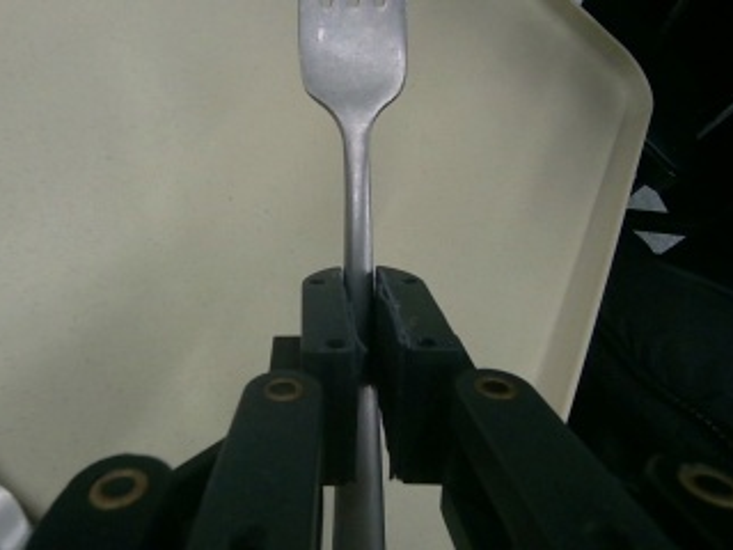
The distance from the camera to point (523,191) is 24.9 cm.
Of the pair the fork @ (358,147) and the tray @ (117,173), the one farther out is the tray.
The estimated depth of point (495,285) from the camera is 21.9 cm.
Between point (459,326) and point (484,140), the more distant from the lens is point (484,140).
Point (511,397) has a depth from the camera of 7.0 cm.
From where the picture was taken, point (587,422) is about 24.3 cm away.
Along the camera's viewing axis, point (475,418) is 6.5 cm out.
